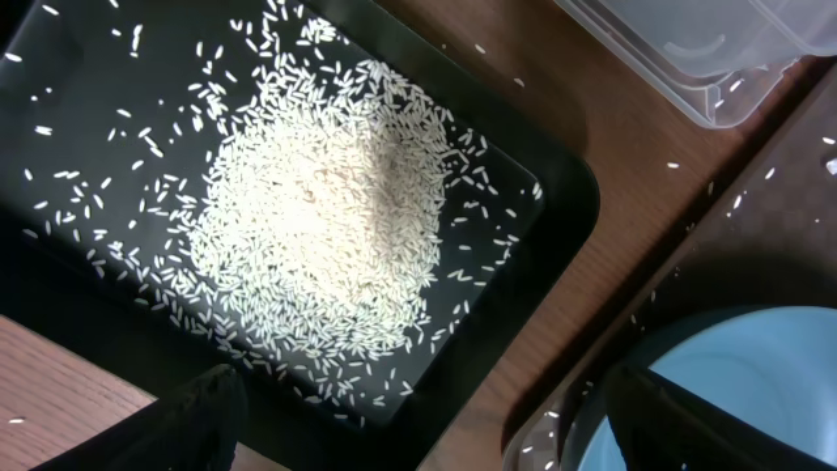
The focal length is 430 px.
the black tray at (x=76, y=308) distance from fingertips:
7.3 in
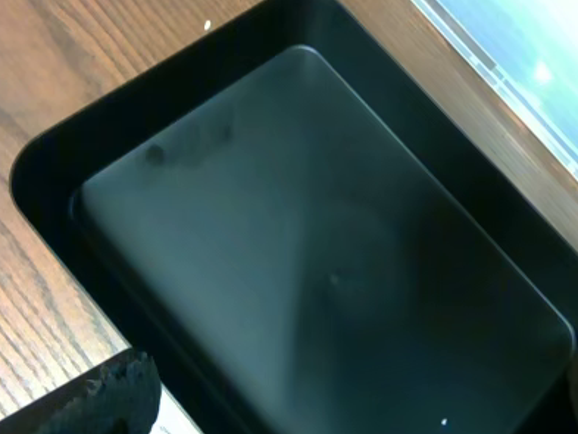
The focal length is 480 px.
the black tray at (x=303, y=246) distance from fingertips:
6.5 in
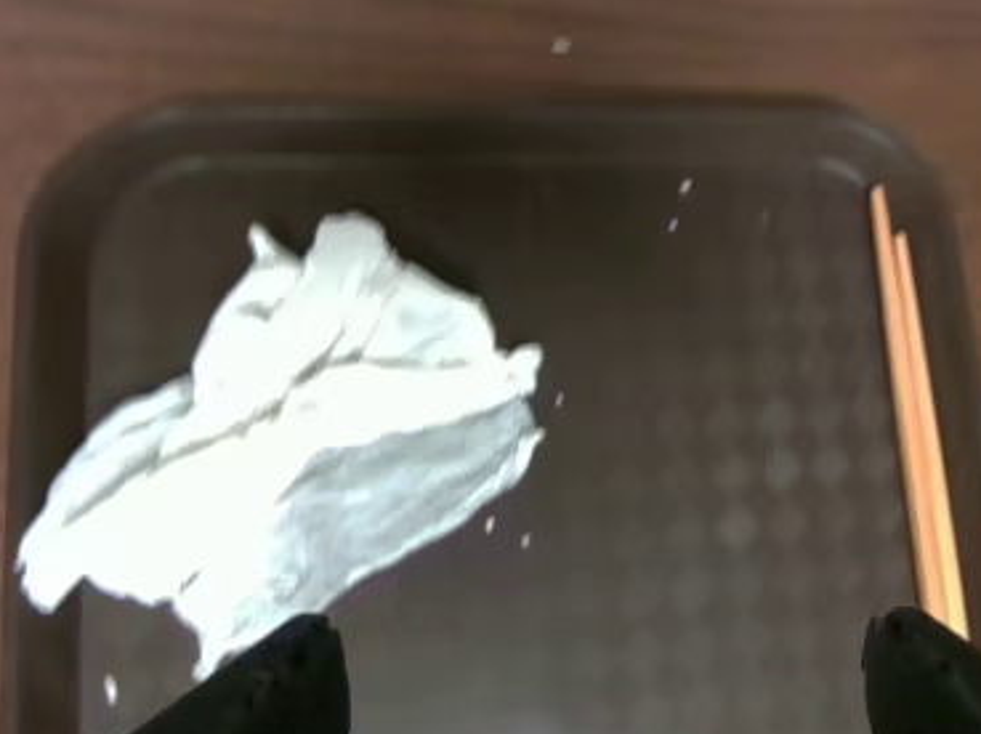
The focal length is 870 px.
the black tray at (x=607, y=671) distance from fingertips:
7.3 in
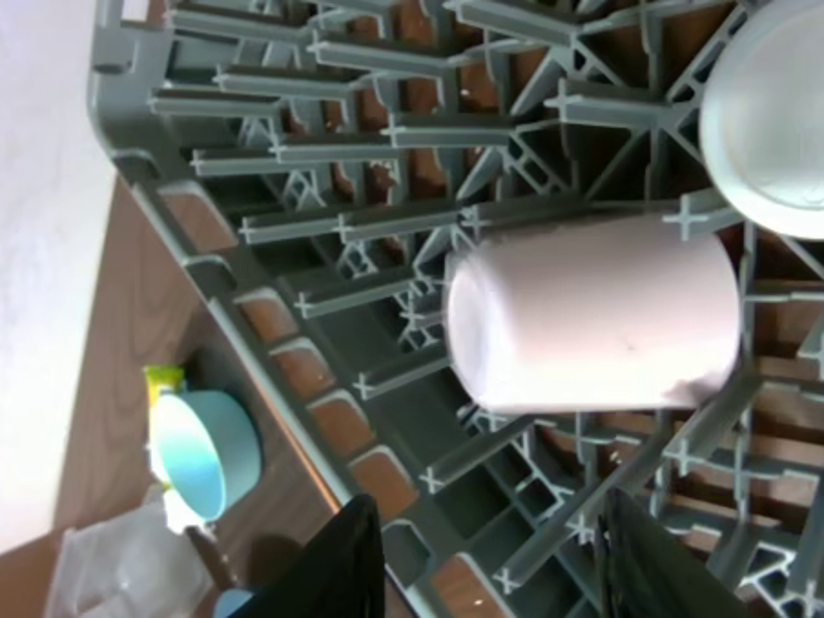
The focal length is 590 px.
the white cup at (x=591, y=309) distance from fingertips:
4.2 in
